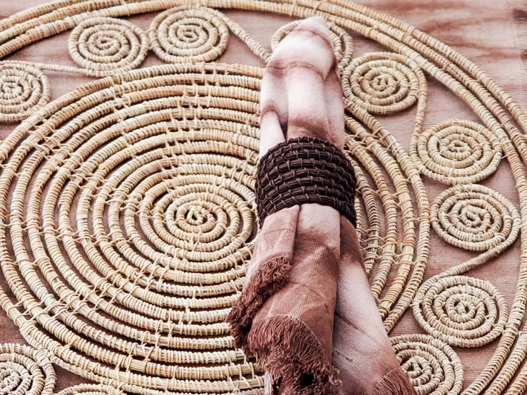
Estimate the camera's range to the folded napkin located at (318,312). 93.5 cm.
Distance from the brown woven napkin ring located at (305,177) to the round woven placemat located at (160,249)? 9.5 cm.
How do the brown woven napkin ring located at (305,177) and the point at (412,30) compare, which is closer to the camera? The brown woven napkin ring located at (305,177).
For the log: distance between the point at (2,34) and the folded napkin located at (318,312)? 30.5 cm.
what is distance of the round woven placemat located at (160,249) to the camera 103.8 cm.
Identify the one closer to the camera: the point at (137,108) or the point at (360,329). The point at (360,329).
